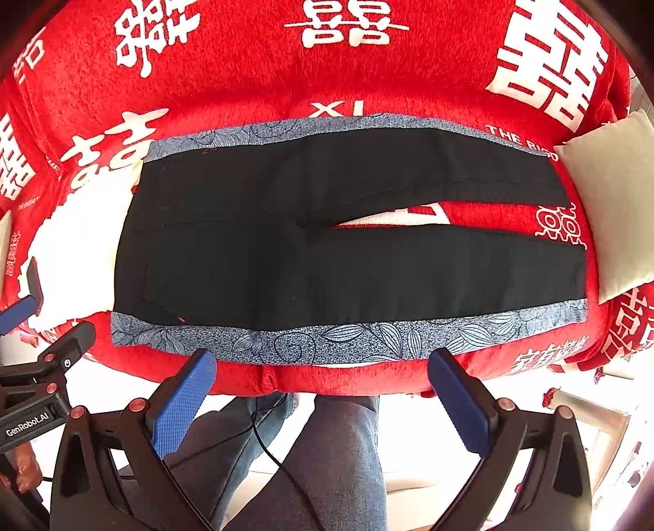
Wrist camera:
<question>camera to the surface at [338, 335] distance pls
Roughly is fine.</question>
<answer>30 centimeters</answer>
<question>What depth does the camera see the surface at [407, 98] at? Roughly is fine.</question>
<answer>36 centimeters</answer>
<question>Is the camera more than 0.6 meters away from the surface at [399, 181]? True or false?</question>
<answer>false</answer>
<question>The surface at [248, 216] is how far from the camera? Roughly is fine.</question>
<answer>33 centimeters</answer>
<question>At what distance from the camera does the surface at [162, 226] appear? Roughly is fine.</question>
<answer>32 centimeters</answer>
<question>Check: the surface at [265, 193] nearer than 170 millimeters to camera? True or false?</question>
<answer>false</answer>
